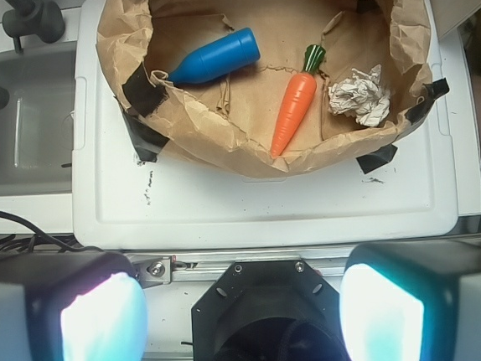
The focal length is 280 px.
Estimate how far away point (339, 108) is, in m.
0.256
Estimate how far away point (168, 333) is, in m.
0.276
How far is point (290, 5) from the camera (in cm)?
30.0
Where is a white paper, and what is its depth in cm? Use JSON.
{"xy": [359, 97], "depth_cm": 24.5}
